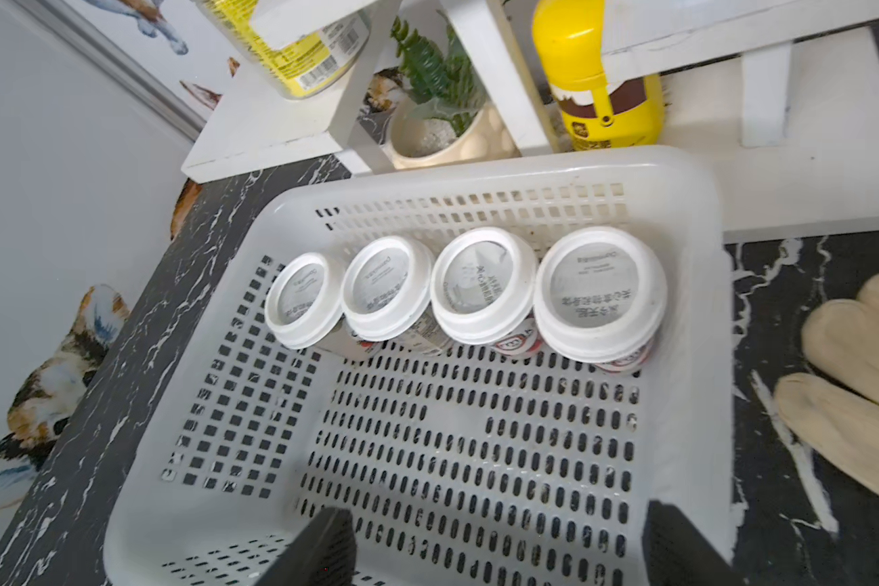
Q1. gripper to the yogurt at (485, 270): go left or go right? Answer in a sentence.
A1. That's left.

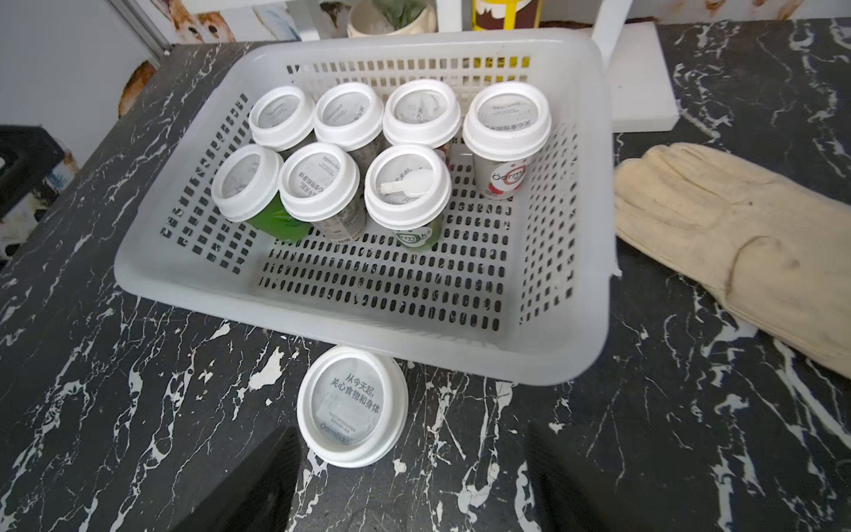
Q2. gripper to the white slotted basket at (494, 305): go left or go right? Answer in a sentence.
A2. That's right.

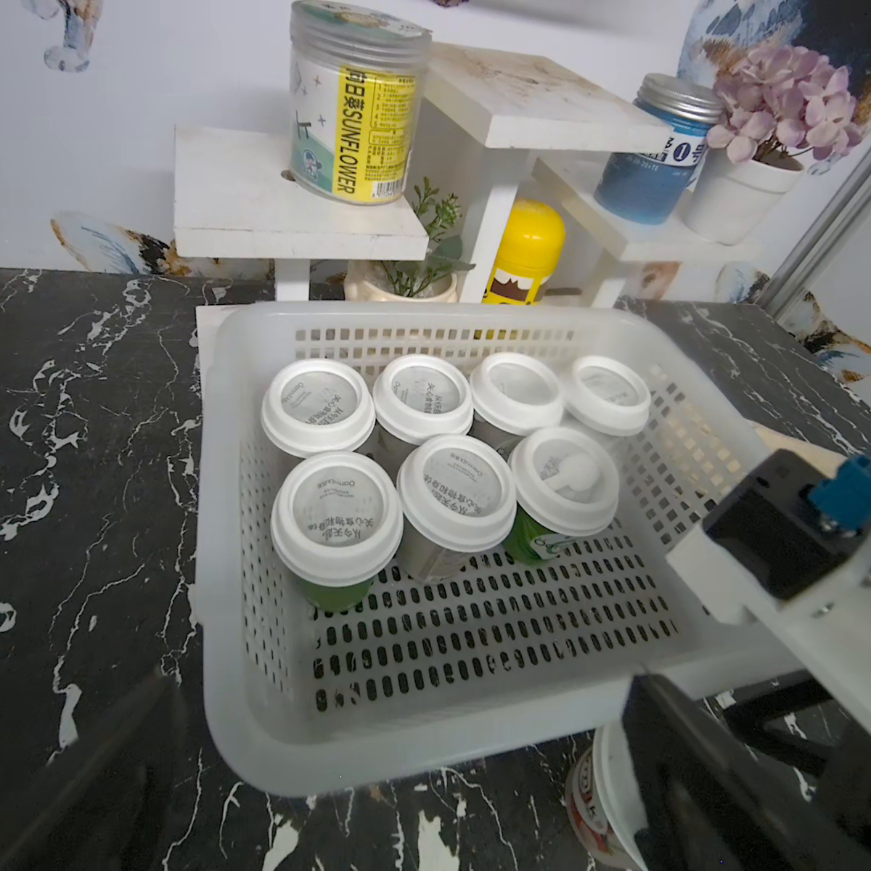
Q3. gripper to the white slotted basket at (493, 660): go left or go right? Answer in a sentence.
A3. That's right.

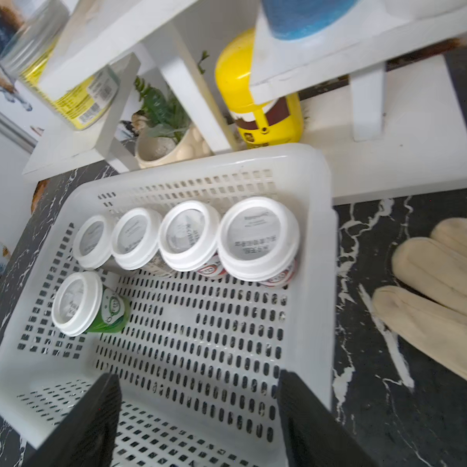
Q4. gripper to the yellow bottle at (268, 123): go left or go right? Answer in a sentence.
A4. That's right.

